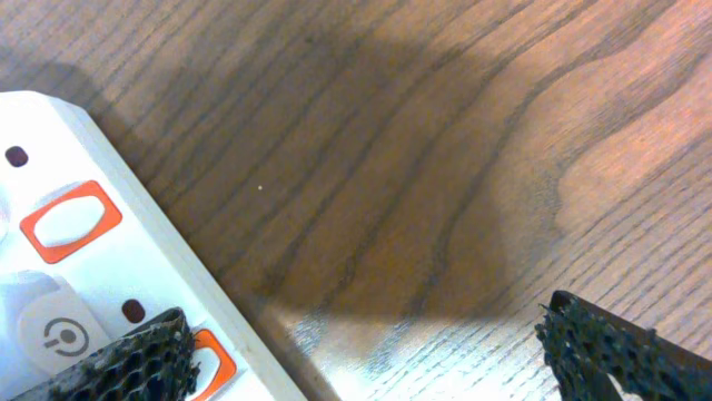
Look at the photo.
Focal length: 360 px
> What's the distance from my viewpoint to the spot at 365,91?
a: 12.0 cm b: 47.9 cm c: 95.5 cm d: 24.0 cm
a
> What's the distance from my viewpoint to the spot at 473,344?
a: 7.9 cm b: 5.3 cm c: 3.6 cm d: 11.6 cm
d
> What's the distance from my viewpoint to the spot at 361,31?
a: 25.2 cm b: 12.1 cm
b
